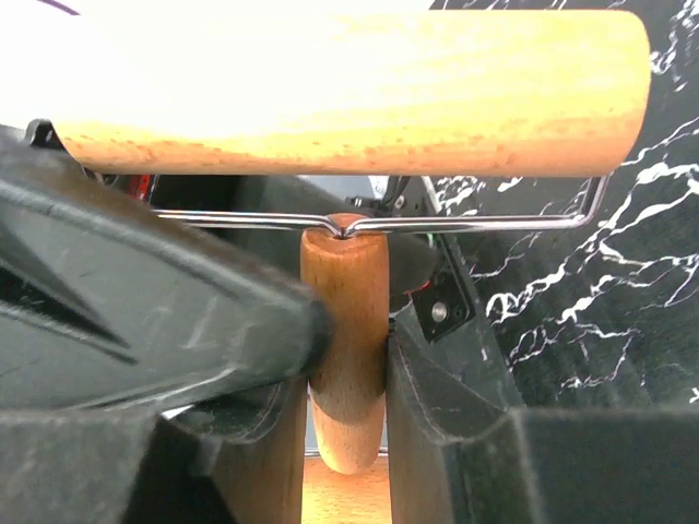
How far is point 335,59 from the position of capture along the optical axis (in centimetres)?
8.6

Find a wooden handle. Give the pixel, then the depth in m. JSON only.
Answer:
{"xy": [345, 328], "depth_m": 0.118}

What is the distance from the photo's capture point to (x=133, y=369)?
3.28 inches

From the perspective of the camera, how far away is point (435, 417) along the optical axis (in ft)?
0.234

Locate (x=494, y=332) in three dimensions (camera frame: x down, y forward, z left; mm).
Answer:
(68, 453, -139)

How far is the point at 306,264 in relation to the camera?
0.380 ft

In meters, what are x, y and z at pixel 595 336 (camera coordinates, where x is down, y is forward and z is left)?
(0.059, 0.370, -0.195)

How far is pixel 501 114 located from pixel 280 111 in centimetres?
4.1

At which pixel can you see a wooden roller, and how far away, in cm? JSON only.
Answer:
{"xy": [350, 93], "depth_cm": 8.7}

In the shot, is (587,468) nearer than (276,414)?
Yes

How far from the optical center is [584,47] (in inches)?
3.34

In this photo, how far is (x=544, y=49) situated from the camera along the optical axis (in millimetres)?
85

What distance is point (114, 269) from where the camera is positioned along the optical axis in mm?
80

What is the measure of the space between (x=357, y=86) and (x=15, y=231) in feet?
0.223

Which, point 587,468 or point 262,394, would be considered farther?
point 262,394

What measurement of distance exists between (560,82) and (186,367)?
83 mm

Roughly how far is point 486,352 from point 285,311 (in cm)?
41.9

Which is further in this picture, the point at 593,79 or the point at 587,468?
the point at 593,79

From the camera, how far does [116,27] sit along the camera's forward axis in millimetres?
89
